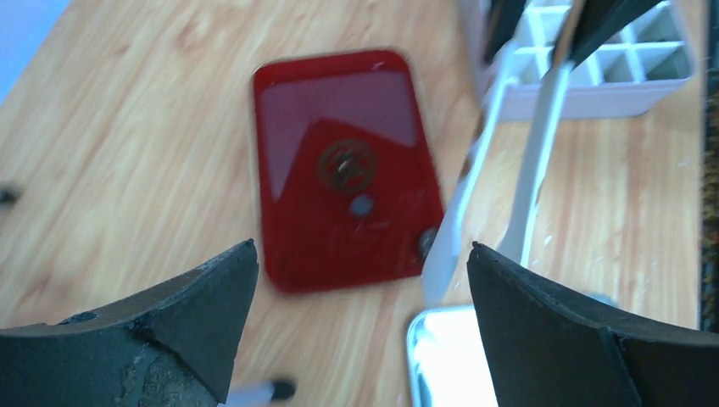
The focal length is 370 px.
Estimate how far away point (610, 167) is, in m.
0.36
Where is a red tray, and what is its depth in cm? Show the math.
Location: (342, 150)
Edges: (259, 181), (432, 159)
Size in the image = √((432 − 259)² + (181 − 159)²) = 174 px
Physical size ≈ 16.7 cm
Depth = focal length × physical size ÷ size in the image = 370 × 16.7 ÷ 174 = 35.5 cm
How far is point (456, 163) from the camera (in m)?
0.36
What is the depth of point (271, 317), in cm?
31.7
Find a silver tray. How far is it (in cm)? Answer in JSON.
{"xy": [450, 379], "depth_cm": 30.1}
